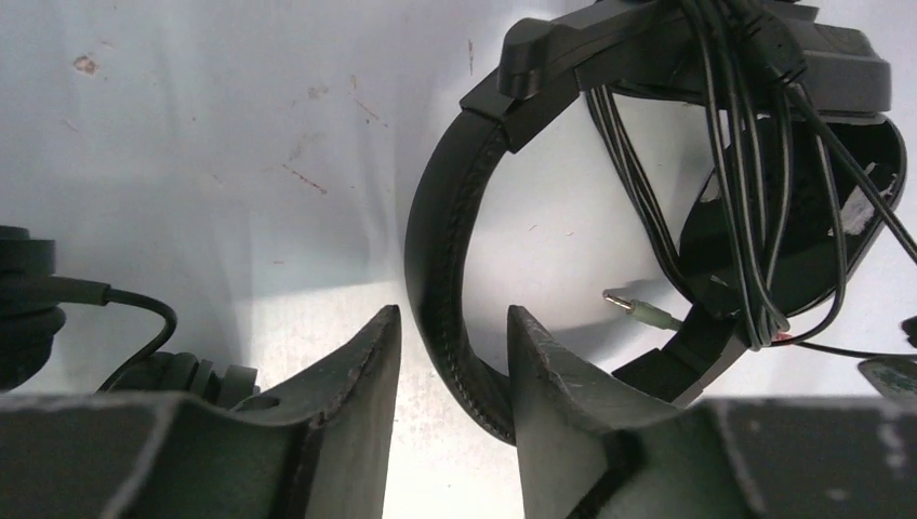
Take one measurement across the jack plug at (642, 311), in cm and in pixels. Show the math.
Physical size ≈ 3.9 cm
Edge pixels: (604, 294), (678, 327)
Size in the image = √((678 - 604)² + (327 - 294)²) = 81 px
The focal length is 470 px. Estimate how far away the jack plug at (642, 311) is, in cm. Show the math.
Distance from the camera = focal length × physical size / size in the image = 470 × 3.9 / 81 = 22.6 cm
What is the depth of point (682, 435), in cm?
4.0
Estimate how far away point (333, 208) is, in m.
0.147
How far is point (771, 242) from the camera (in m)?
0.147
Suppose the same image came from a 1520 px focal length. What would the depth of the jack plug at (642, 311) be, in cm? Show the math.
Distance from the camera = focal length × physical size / size in the image = 1520 × 3.9 / 81 = 73.2 cm
